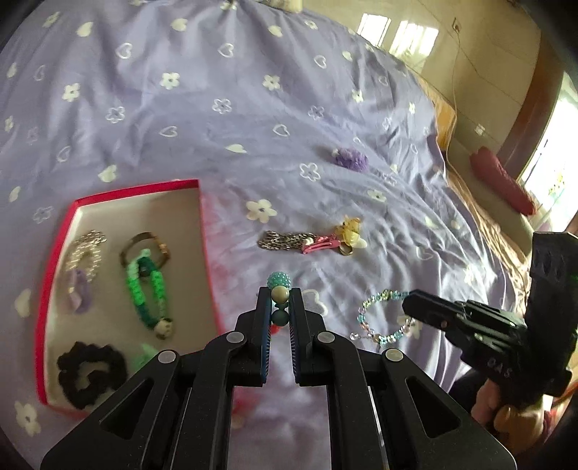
(1) please estimate depth for the red jewelry box at x=186, y=241
Report lengths in centimetres. Number only.
Solution: 25.0
(2) What distance separates the spot at pixel x=359, y=280 from the purple scrunchie at x=349, y=157 in centimetres? Number only.
Solution: 28.3
(3) Is the spot at pixel x=287, y=181 located more distant from the camera compared to the purple scrunchie at x=349, y=157?
Solution: no
(4) Depth ordering question: the spot at pixel x=204, y=214 in front of the spot at pixel x=307, y=349 relative to the camera?
Solution: no
(5) Let me check the distance from the spot at pixel x=121, y=140 to the pink hair clip at x=322, y=246. Report lengths in centimetres. Number only.
Solution: 42.1
(6) Report the depth value at the purple bedspread at x=253, y=119. Report lengths in centimetres. Number only.
Solution: 45.3
